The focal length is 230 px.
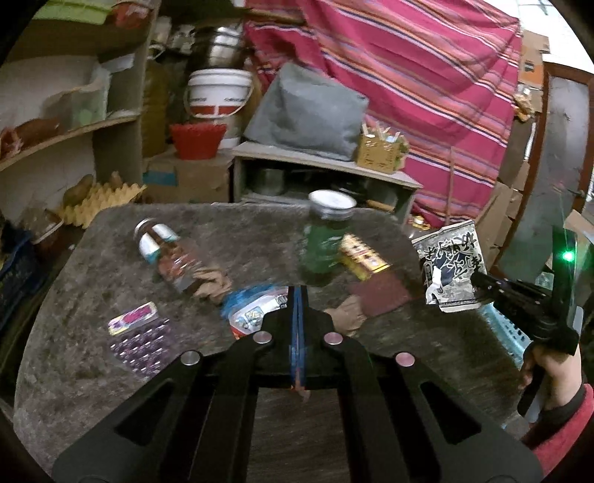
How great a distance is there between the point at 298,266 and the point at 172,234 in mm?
204

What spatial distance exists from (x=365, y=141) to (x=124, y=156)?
0.922 meters

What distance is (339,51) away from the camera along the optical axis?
2.882ft

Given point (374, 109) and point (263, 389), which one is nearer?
point (263, 389)

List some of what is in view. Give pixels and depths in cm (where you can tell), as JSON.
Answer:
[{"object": "metal lid", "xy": [333, 202], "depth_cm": 28.7}, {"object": "blue plastic wrapper", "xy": [252, 301]}, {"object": "purple packet", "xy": [139, 334], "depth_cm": 19.6}, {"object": "yellow-red box", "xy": [362, 260], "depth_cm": 36.8}, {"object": "striped cloth", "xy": [408, 74], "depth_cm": 92.0}]

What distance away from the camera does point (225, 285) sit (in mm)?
268

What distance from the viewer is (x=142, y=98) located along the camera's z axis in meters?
0.543

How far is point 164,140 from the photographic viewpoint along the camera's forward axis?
828 millimetres

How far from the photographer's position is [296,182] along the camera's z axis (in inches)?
41.72

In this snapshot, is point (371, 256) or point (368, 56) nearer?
point (371, 256)

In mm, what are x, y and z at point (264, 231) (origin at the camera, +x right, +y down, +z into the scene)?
(-62, -10, 434)

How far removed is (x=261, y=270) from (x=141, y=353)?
21.2 cm

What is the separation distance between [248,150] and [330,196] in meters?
0.617

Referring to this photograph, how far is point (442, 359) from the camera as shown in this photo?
0.224m

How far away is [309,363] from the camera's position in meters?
0.076

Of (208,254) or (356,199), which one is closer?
(208,254)

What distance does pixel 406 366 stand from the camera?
6.7 centimetres

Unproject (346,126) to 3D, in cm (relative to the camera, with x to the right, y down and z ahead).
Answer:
(19.5, -43.7, 82.0)
